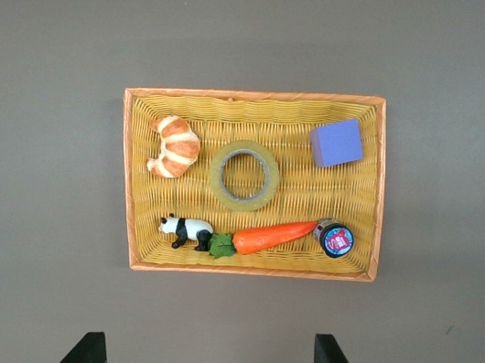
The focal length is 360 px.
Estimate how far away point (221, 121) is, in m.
0.599
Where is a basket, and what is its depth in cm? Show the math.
Pixel: (344, 192)
Opposite edges: (125, 180), (383, 188)
Span in the image = sqrt((383 - 125)**2 + (188 - 180)**2) = 258 px
Physical span ~ 39.9 cm
Depth = focal length * physical span / span in the image = 360 * 39.9 / 258 = 55.7 cm
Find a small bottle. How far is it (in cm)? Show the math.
Pixel: (334, 236)
Opposite edges: (321, 245), (346, 227)
Span in the image = sqrt((346 - 321)**2 + (245 - 227)**2) = 31 px
Physical span ~ 4.6 cm
Depth = focal length * physical span / span in the image = 360 * 4.6 / 31 = 53.4 cm
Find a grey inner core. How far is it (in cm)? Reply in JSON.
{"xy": [239, 151], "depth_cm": 55.6}
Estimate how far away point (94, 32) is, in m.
0.589
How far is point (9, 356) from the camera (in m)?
0.671
